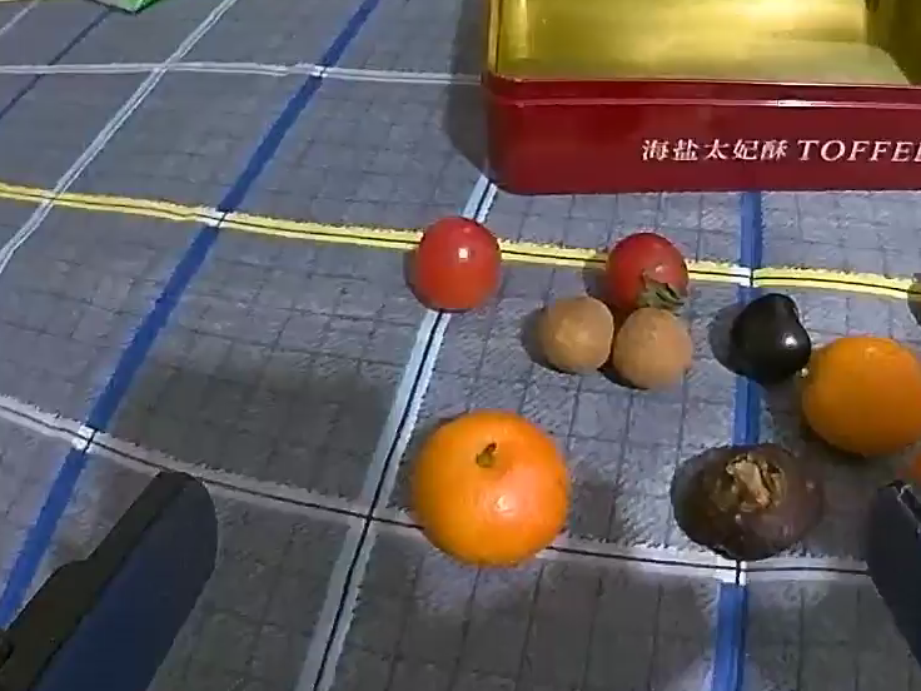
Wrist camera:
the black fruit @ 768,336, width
Roughly 2.4 cm.

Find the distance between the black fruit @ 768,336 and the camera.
22.5 cm, roughly.

